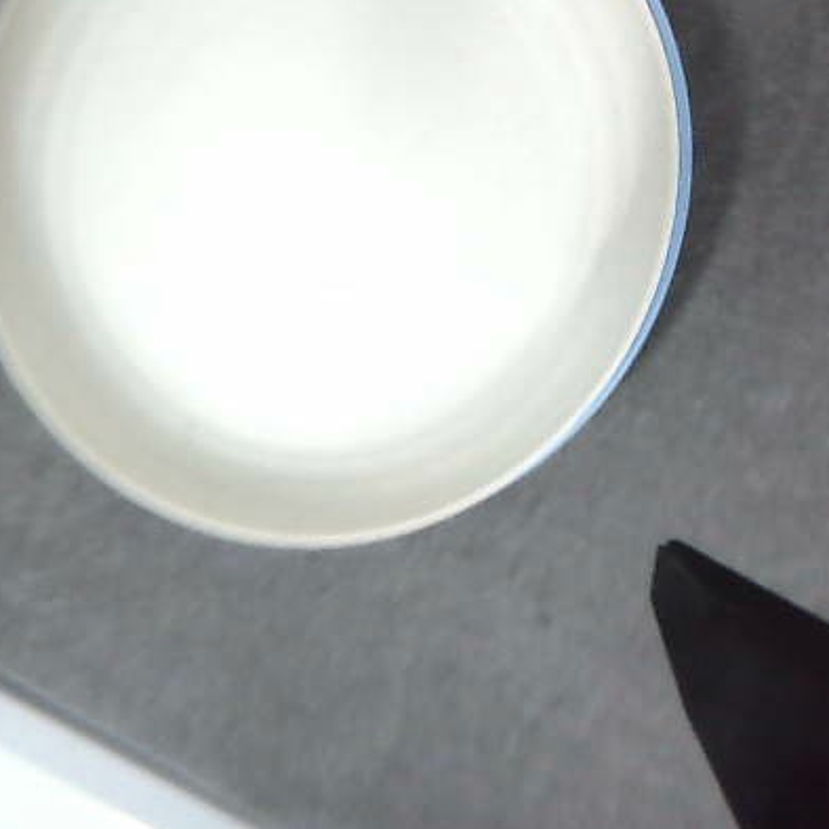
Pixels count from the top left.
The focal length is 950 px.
State the lateral offset of the white plate seen at x=320, y=184 with respect to the gripper tips. Answer in m.
right 0.004
How far forward is the white plate seen at x=320, y=184, measured from the fingertips along where the gripper points in m? Digits only.
0.190
